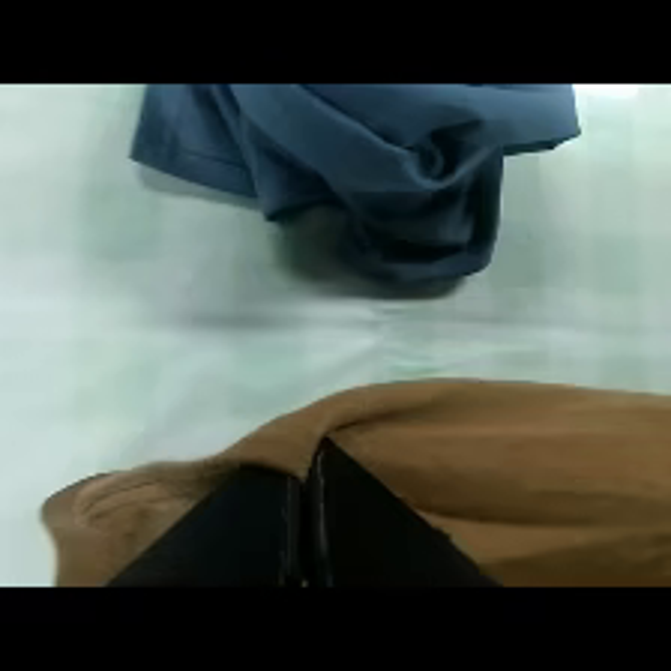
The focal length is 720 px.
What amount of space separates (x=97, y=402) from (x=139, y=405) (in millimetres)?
20

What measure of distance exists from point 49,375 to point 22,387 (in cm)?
1.3

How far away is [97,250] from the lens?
1.169 ft

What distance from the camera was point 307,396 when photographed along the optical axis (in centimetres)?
38.2

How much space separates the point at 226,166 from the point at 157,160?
3.6 centimetres

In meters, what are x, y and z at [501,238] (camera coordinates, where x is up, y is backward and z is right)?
(0.067, -0.441, 0.116)

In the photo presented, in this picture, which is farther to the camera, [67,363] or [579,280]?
[579,280]

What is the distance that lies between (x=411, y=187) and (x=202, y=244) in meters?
0.113

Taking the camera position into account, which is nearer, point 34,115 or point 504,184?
point 34,115

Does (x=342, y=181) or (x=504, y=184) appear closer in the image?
(x=342, y=181)

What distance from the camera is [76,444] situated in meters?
0.339

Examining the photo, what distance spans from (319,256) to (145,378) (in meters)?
0.116

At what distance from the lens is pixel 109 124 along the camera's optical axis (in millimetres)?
369

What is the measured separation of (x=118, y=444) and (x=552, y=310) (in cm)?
27.0

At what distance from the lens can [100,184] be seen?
14.24 inches

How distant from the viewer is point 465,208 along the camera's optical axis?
1.312 feet

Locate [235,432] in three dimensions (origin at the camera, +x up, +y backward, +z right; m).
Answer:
(-0.044, -0.366, -0.039)

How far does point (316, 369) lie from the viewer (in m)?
0.386

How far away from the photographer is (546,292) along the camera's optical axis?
445 millimetres

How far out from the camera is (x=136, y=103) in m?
0.373

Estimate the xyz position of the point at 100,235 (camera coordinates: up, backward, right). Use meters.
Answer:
(0.056, -0.358, -0.106)
